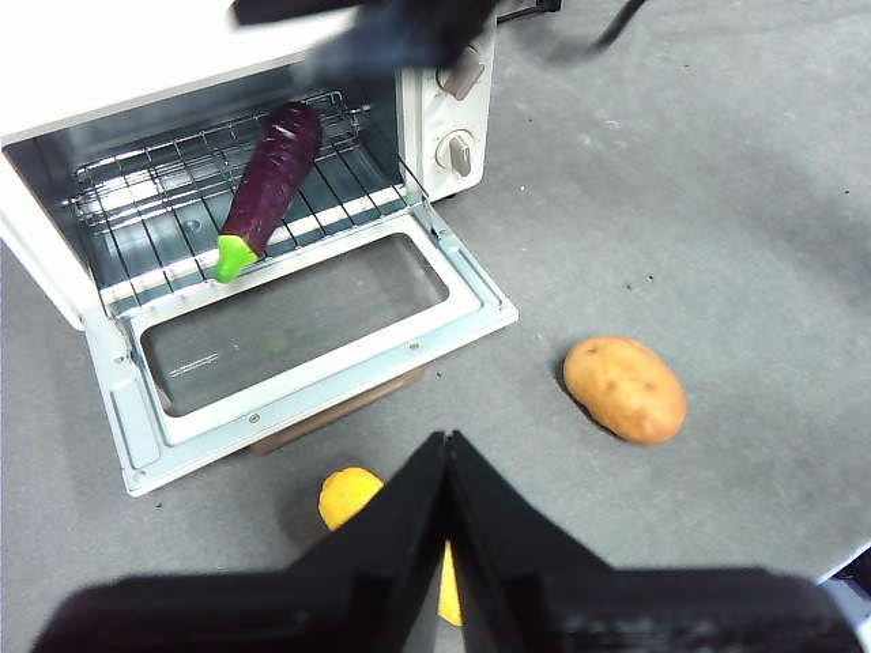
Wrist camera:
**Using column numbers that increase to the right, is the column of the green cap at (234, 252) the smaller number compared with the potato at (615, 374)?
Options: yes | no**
yes

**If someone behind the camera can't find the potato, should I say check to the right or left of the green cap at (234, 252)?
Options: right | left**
right

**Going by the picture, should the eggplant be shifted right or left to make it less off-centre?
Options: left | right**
right

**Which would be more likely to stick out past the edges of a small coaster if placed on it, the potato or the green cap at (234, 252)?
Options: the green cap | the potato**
the potato

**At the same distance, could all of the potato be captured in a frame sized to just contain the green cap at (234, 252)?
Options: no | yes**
no

